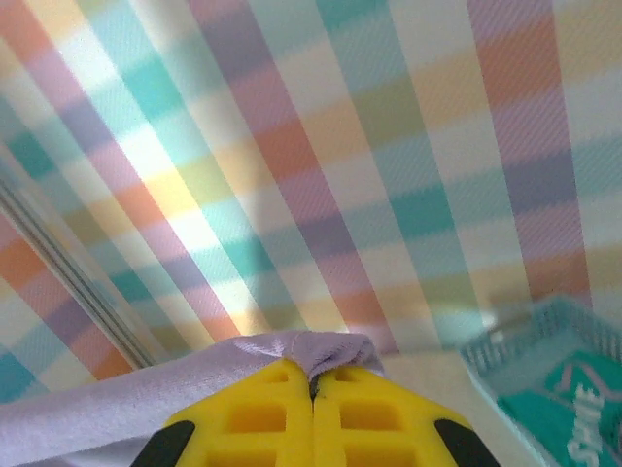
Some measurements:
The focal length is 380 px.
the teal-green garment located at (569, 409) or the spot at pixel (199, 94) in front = The teal-green garment located at (569, 409).
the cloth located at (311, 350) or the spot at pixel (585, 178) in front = The cloth located at (311, 350).
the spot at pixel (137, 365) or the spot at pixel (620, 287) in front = The spot at pixel (620, 287).
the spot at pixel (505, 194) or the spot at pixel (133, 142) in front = The spot at pixel (505, 194).
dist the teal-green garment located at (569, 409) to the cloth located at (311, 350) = 0.583 m.
